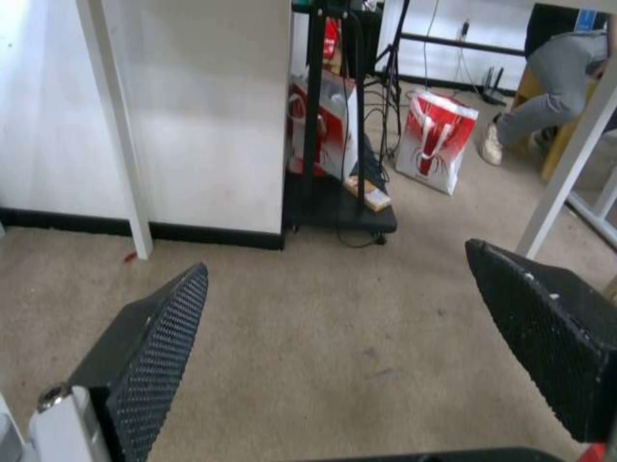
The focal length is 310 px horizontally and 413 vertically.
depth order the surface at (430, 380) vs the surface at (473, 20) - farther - The surface at (473, 20)
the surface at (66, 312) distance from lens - 82.4 cm
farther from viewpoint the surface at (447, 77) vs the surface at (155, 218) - The surface at (447, 77)
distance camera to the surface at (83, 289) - 88.1 cm
